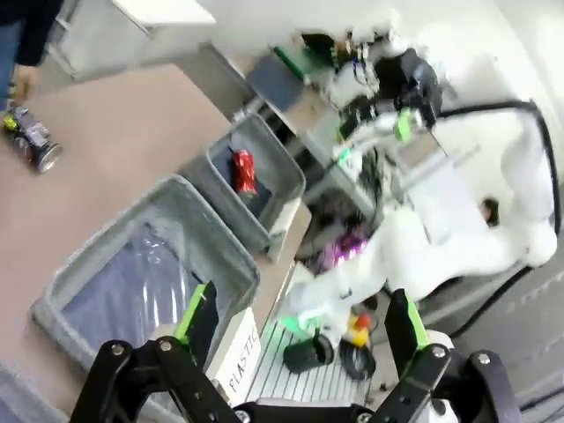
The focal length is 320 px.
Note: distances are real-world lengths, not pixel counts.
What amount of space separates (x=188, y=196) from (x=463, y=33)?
9.910ft

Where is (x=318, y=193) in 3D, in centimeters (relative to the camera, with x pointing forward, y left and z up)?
(199.3, -23.0, 14.2)

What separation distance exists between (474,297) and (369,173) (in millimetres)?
1369

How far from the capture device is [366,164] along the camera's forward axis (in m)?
2.229

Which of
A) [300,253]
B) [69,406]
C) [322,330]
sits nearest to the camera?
[69,406]

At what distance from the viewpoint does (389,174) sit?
2.493 m

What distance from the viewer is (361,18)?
2519mm

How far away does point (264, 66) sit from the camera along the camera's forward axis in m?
1.561

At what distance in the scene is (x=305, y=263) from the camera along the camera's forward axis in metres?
2.160

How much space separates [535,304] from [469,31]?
2.701 metres

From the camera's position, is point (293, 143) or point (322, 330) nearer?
point (322, 330)

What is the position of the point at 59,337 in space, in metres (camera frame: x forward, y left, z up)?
(0.257, 0.230, -0.126)

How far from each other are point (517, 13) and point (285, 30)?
2.296 m

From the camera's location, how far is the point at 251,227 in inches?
22.68

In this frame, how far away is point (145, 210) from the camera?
0.469m

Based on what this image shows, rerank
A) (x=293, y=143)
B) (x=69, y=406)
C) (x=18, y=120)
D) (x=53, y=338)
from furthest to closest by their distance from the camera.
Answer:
(x=293, y=143)
(x=18, y=120)
(x=53, y=338)
(x=69, y=406)

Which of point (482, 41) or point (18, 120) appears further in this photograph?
point (482, 41)

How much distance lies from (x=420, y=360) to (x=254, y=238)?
19.91 inches

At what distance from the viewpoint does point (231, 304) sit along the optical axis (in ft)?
1.707

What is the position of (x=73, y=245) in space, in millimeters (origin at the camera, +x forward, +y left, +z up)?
(387, 296, -42)

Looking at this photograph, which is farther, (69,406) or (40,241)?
(40,241)

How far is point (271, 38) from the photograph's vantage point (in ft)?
9.535

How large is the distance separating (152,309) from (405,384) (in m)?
0.423
